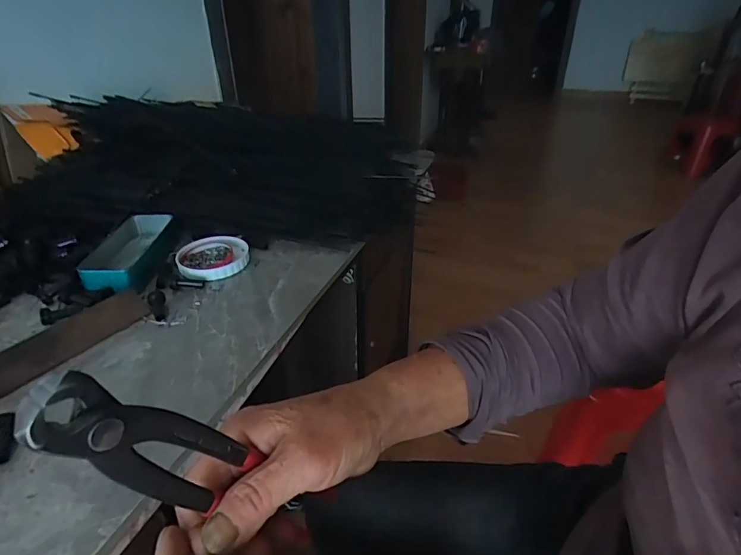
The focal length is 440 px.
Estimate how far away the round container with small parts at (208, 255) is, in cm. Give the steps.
Opposite edges: (176, 263), (249, 250)
Physical span ≈ 9.9 cm
Span in pixels = √((249 - 176)² + (263 - 250)²) = 74 px
Distance from the camera = focal length · physical span / span in pixels = 440 · 9.9 / 74 = 58.9 cm
